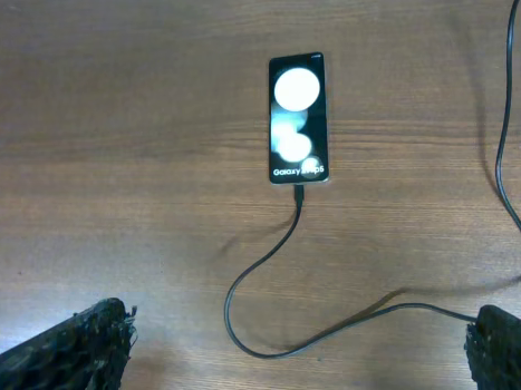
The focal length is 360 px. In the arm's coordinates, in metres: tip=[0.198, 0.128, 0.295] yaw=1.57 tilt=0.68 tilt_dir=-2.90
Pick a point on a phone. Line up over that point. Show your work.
Phone: at (298, 84)
Spot straight below the gripper: (359, 284)
Gap right in the image ≈ -0.067 m
Gap up in the image ≈ 0.241 m
Image right, in the arm's axes = (cos(yaw), sin(yaw)) = (cos(1.57), sin(1.57)) = (0.001, 1.000)
Image up, in the arm's axes = (-sin(yaw), cos(yaw)) = (-1.000, 0.001)
Move = gap right * image right + gap up * image up = -0.067 * (0.001, 1.000) + 0.241 * (-1.000, 0.001) = (-0.241, -0.067) m
New position = tip + move = (0.198, 0.128) + (-0.241, -0.067) = (-0.043, 0.061) m
Distance to move = sqrt((-0.241)^2 + (-0.067)^2) = 0.250 m
Lined up before the move (within 0.02 m)? 0.250 >= 0.02, so no
